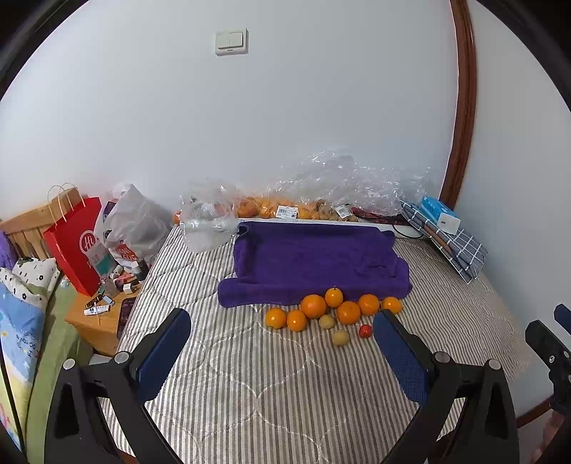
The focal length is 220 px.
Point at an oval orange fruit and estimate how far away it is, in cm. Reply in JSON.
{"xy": [314, 306], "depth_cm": 34.1}
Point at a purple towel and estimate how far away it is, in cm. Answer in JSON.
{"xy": [282, 261], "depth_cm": 46.3}
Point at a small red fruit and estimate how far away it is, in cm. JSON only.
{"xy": [365, 331], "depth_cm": 31.7}
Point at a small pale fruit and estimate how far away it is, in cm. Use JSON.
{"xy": [326, 321], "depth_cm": 33.3}
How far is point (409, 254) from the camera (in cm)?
50.9
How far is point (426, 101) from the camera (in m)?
0.492
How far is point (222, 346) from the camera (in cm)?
30.8
